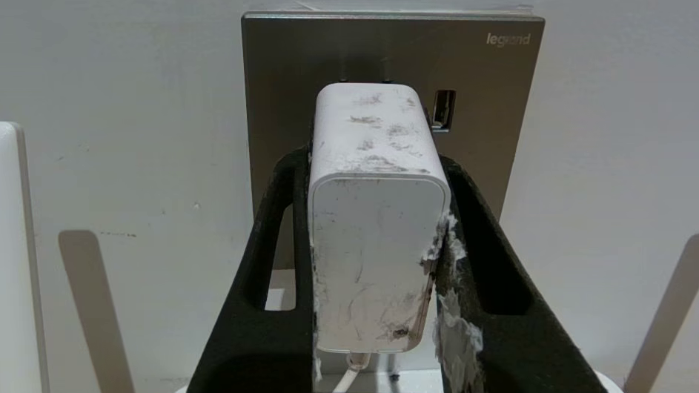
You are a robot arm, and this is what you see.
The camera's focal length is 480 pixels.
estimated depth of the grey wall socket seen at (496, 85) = 13.7 cm
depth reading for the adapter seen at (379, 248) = 9.2 cm
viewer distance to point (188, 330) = 19.5 cm
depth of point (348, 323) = 10.3 cm
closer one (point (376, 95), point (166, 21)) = point (376, 95)
